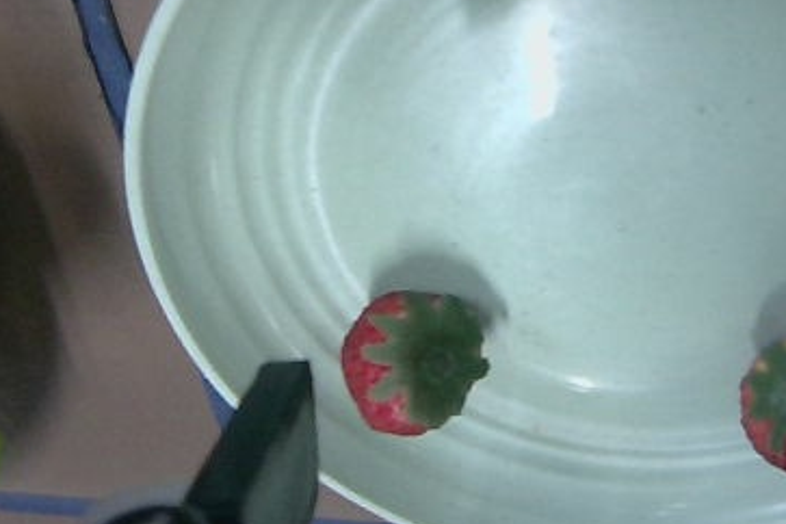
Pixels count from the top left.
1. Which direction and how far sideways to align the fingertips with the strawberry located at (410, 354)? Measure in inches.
For the strawberry located at (410, 354): 1.5 inches left.
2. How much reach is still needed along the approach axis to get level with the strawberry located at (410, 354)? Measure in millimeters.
50 millimeters forward.
